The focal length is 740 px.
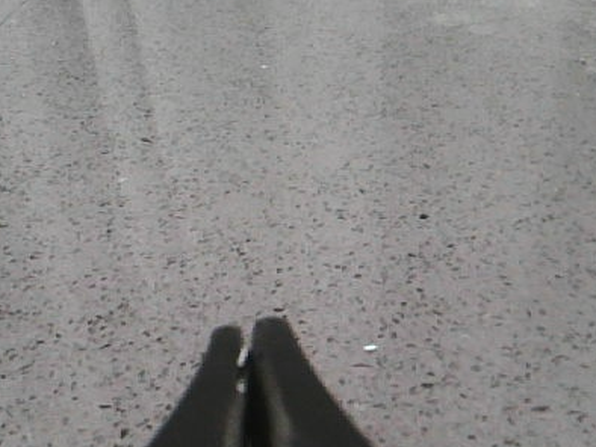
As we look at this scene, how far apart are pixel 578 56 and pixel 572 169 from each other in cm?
12.7

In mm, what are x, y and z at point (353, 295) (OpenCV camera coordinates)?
(17, 22, 238)

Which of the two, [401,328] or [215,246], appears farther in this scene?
[215,246]

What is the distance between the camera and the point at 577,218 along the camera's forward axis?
10.87 inches

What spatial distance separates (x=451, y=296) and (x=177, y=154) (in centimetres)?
13.4

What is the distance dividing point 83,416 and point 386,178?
0.502ft

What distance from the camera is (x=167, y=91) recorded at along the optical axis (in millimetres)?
367

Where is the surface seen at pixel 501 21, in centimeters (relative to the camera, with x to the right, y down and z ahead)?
(12.2, -12.1, 45.2)

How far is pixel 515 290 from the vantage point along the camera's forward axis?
9.50 inches

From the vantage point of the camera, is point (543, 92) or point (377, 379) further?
point (543, 92)

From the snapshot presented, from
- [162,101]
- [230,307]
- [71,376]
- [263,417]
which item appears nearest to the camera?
[263,417]

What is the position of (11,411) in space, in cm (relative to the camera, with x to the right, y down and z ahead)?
(-7.6, 5.0, 19.7)

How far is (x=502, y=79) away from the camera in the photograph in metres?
0.380

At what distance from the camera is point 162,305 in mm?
232

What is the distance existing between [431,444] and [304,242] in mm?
90

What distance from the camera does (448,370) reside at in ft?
0.696

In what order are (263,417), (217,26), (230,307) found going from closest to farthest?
(263,417) → (230,307) → (217,26)

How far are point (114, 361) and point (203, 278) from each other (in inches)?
1.72

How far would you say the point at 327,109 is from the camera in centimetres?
35.1

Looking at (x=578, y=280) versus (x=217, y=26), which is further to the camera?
(x=217, y=26)

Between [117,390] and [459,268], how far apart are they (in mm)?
116

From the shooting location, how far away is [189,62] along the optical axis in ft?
1.313

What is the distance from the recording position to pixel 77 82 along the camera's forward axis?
14.90 inches
